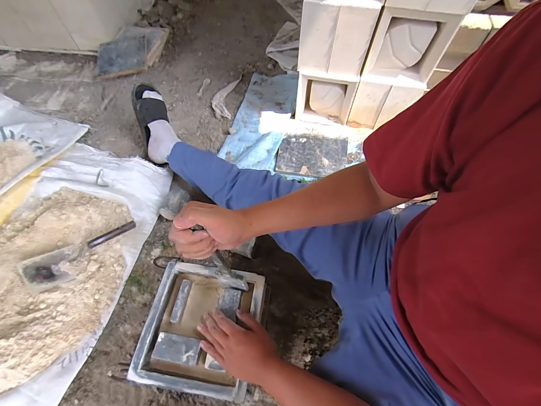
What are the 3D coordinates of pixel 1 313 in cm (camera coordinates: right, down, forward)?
(-67.4, 27.8, 62.0)

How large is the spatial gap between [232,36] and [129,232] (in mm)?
1193

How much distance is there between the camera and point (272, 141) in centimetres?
93.8

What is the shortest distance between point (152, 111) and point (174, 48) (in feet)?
2.171

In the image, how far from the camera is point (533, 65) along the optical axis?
0.558 feet

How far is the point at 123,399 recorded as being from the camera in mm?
573

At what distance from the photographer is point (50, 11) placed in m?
1.166

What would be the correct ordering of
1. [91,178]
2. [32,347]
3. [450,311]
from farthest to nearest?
1. [91,178]
2. [32,347]
3. [450,311]

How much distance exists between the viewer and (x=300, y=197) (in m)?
0.408

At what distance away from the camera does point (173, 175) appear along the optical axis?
90.3cm

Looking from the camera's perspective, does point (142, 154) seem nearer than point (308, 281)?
No

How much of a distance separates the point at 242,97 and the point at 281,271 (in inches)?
31.71

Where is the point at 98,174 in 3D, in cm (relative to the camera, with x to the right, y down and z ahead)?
(-60.8, -10.1, 87.2)

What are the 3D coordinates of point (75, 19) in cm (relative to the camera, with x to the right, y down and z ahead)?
(-92.4, -87.0, 116.9)

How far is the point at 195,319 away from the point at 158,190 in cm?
45.6

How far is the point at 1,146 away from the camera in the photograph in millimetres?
934

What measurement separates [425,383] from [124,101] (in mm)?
1376

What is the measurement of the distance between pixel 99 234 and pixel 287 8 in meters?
1.706

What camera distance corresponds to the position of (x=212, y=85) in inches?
44.92

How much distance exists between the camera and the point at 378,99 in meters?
0.887

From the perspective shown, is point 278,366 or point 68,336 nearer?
point 278,366

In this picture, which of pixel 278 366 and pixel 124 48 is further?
pixel 124 48

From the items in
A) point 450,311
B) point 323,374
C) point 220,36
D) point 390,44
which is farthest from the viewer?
point 220,36
